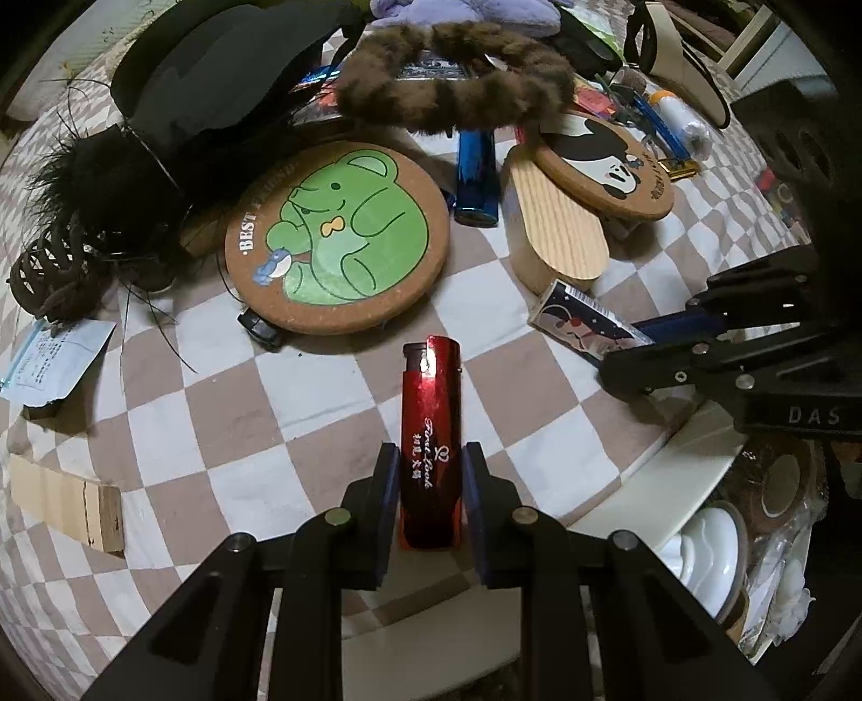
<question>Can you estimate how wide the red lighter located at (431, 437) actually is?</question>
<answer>2.2 cm</answer>
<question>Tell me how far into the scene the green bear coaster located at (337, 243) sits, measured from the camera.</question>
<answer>12.1 cm</answer>
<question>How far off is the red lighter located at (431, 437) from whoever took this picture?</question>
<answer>11.3 cm</answer>
